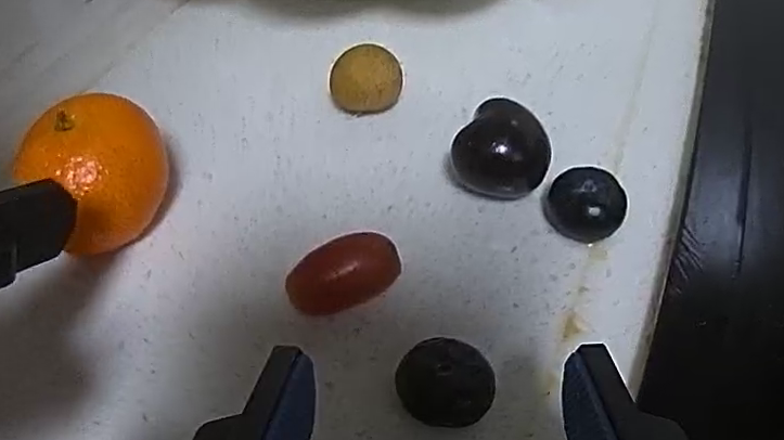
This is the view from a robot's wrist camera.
width (the red oval fruit at pixel (343,273)) (metres) ... 0.018
length (the red oval fruit at pixel (343,273)) (metres) ... 0.030
range the tan longan at pixel (367,78) to the small dark fruit at pixel (446,382) (metres) ... 0.101
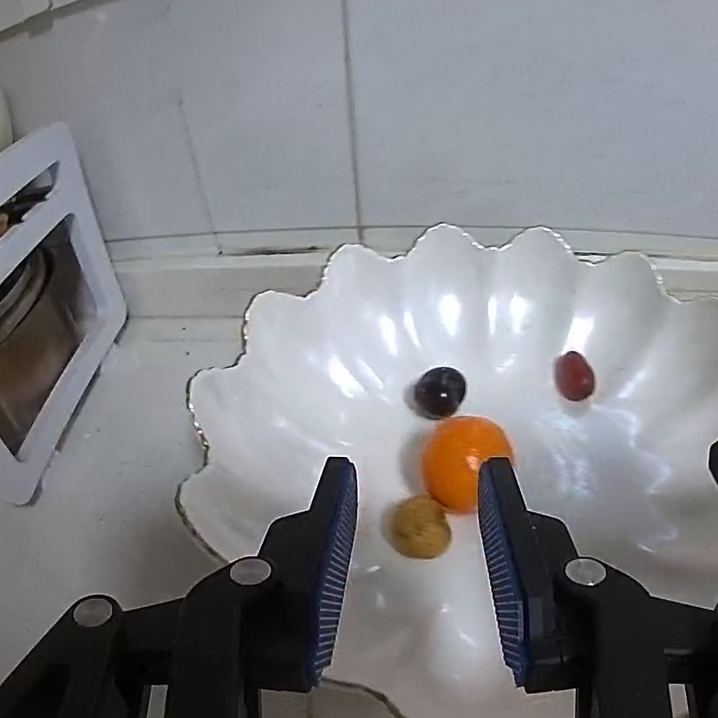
width (the yellow-brown fruit) (metres) ... 0.027
range the yellow-brown fruit at pixel (420,527) to the white scalloped bowl at pixel (638,301) (metres) ... 0.189
